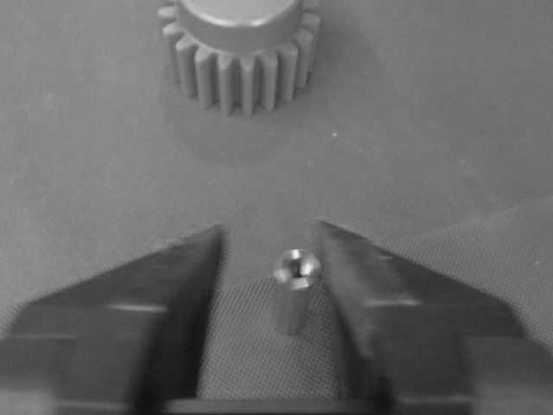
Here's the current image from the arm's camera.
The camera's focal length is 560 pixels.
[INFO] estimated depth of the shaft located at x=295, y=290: 15.2 cm
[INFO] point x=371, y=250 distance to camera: 12.4 cm
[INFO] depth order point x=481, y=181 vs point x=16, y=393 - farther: point x=481, y=181
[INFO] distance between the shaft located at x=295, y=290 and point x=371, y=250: 3.4 cm
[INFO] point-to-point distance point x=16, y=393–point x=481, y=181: 19.5 cm
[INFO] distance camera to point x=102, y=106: 23.5 cm
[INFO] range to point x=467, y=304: 9.3 cm
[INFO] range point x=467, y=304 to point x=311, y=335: 10.6 cm
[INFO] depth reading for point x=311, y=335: 19.4 cm
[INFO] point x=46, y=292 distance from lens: 19.7 cm
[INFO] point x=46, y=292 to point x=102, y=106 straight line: 8.2 cm
